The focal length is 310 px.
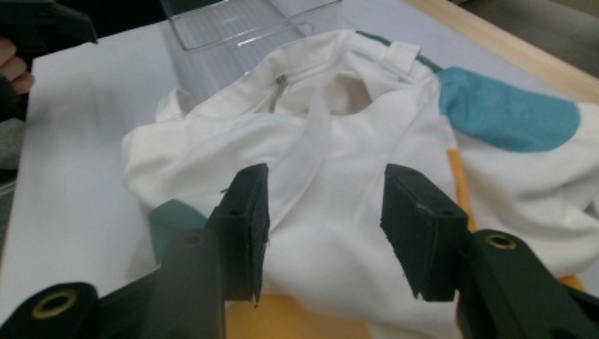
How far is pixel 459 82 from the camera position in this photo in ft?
0.644

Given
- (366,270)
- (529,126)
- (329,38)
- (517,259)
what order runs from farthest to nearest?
1. (329,38)
2. (529,126)
3. (366,270)
4. (517,259)

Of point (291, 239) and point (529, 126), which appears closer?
point (291, 239)

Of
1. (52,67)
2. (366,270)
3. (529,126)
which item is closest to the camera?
(366,270)

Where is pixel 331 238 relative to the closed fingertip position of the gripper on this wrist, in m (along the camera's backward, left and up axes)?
(-0.026, -0.006, -0.024)

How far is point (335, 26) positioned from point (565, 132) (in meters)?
0.297

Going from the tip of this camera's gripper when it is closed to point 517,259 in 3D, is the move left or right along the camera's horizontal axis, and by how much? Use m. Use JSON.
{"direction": "right", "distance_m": 0.033}

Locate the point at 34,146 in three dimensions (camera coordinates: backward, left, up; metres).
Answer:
(-0.320, 0.278, 0.024)

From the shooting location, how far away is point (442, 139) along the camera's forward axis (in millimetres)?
179

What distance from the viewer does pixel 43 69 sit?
0.414 m

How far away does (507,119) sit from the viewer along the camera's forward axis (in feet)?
0.616

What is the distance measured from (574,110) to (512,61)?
0.627ft

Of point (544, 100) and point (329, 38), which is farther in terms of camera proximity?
point (329, 38)

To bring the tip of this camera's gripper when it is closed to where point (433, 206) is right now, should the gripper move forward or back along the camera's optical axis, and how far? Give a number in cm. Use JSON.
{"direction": "back", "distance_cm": 4.2}

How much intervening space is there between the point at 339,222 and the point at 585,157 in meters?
0.147

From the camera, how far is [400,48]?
9.69 inches

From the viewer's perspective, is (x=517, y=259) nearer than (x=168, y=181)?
Yes

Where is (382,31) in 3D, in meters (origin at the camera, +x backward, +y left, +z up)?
(-0.384, -0.104, 0.172)

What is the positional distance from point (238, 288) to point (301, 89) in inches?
8.28

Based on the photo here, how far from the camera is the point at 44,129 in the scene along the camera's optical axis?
33.5 cm

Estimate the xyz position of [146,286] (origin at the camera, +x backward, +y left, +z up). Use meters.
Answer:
(-0.062, 0.031, -0.024)

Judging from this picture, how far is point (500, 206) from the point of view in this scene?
160 mm

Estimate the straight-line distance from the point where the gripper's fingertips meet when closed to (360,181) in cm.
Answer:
4.8

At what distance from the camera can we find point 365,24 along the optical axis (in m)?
0.397

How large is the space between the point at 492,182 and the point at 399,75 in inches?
4.21

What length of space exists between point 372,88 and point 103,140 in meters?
0.270

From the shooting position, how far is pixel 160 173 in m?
0.208
